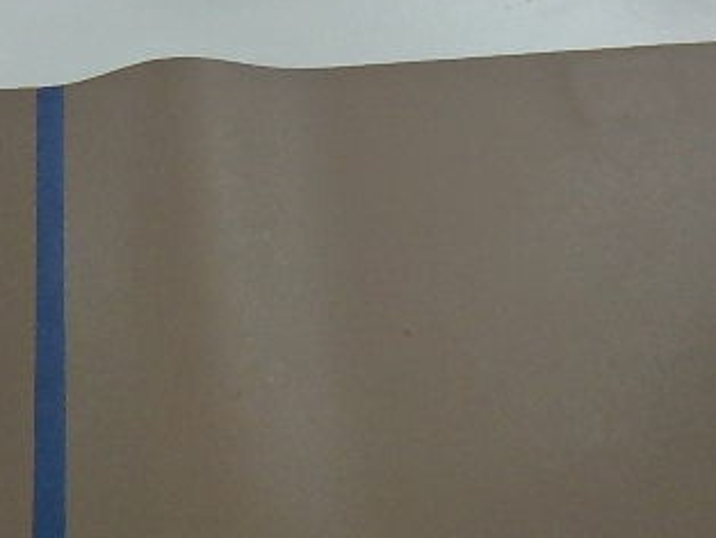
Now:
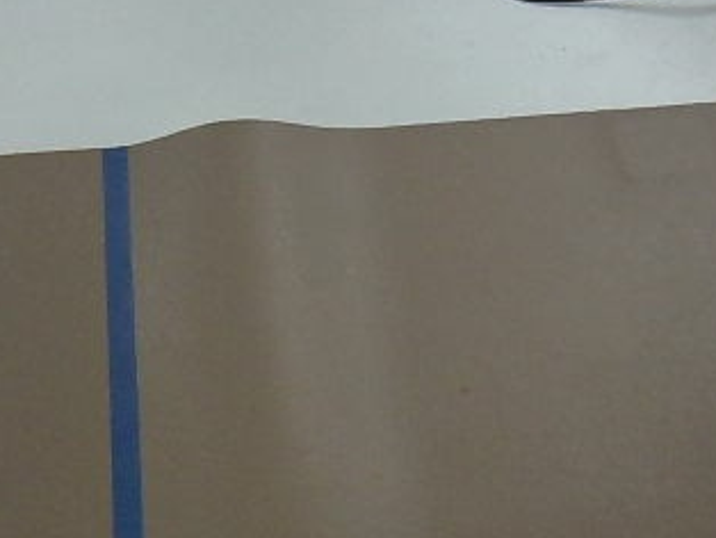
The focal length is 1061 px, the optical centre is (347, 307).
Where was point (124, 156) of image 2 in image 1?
[59, 95]
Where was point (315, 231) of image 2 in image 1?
[255, 171]
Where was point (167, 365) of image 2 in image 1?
[96, 307]
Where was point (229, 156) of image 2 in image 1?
[167, 94]
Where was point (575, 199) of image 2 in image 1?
[527, 140]
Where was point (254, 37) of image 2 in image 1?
out of view
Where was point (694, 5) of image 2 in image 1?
out of view
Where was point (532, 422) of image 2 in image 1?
[476, 367]
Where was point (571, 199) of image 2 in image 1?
[522, 140]
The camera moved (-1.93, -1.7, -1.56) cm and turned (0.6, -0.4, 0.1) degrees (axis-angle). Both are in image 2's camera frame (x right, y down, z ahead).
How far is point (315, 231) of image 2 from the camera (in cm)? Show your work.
In image 1: (255, 171)
Lens distortion: small
With the camera's turn undone = (255, 171) rotated by (-0.6, 0.4, -0.1) degrees = (262, 183)
Shift in x = 262 − 315 = -53 px
Pixels from centre = 262 − 347 = -85 px
Depth = (focal length × move right − pixels from centre × move ahead) ÷ shift = (1061 × (-1.93) − (-85) × (-1.56)) ÷ (-53) = (-2047.73 − 132.6) ÷ (-53) = -2180.33 ÷ (-53) = 41.1 cm
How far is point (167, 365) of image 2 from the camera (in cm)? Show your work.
In image 1: (96, 307)
Lens distortion: small
With the camera's turn undone = (96, 307) rotated by (-0.6, 0.4, -0.1) degrees = (104, 319)
Shift in x = 104 − 167 = -63 px
Pixels from centre = 104 − 347 = -243 px
Depth = (focal length × move right − pixels from centre × move ahead) ÷ shift = (1061 × (-1.93) − (-243) × (-1.56)) ÷ (-63) = (-2047.73 − 379.08) ÷ (-63) = -2426.81 ÷ (-63) = 38.5 cm
